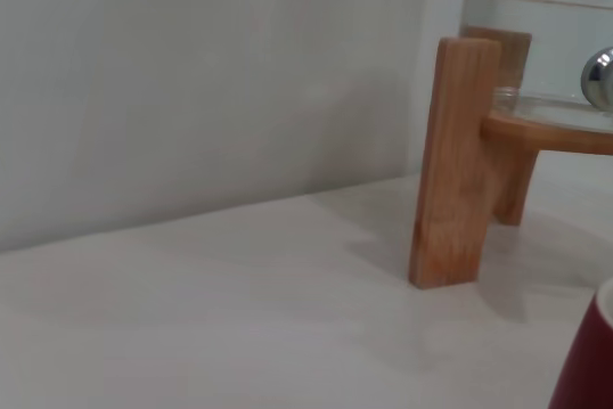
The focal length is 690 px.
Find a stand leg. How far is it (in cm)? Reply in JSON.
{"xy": [465, 171], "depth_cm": 38.0}
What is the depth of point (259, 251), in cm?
42.3
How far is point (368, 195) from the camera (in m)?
0.54
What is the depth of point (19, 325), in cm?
32.1
